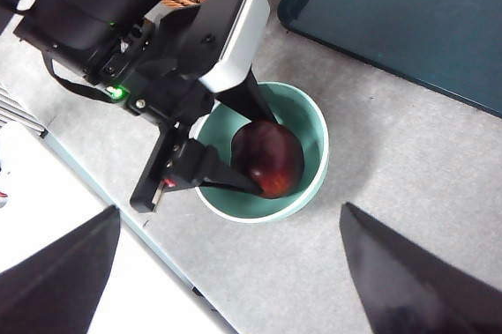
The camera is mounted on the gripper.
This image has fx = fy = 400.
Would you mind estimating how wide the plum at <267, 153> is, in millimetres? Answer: 62
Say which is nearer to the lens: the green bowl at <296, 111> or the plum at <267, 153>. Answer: plum
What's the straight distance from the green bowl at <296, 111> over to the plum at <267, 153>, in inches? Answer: 2.5
